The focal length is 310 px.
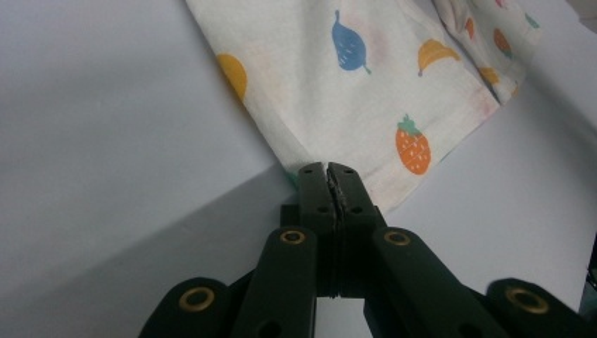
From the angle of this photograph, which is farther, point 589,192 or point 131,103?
point 589,192

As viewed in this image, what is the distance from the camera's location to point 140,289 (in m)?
0.082

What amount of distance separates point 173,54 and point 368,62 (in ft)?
0.307

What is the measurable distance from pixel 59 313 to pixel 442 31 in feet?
0.801

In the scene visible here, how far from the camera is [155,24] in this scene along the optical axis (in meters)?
0.109

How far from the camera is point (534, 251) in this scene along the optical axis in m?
0.176

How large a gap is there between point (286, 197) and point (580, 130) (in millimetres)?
305

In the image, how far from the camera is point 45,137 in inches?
3.26

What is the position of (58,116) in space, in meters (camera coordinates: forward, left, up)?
(0.086, 0.068, 0.015)

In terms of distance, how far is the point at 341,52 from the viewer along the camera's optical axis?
0.482 ft

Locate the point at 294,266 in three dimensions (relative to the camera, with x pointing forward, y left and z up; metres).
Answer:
(0.062, 0.001, -0.020)

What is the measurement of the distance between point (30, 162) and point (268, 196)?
0.220 feet

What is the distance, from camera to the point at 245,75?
118 millimetres

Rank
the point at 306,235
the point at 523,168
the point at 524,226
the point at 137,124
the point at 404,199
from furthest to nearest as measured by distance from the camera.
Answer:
the point at 523,168 > the point at 524,226 > the point at 404,199 > the point at 137,124 > the point at 306,235

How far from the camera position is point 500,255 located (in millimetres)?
160

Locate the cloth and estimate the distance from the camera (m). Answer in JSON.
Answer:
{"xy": [352, 90], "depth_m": 0.143}

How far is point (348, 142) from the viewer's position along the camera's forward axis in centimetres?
13.1
